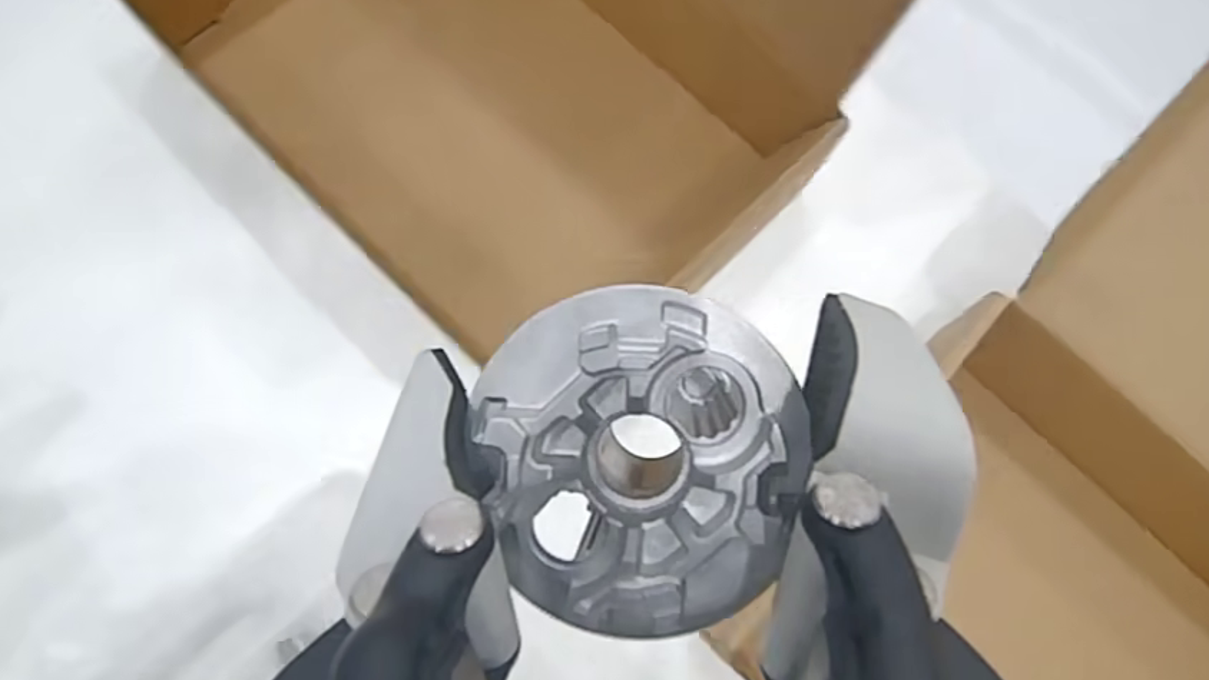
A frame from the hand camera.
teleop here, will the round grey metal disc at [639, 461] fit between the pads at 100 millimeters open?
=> Yes.
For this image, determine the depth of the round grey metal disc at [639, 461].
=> 10.2 centimeters.
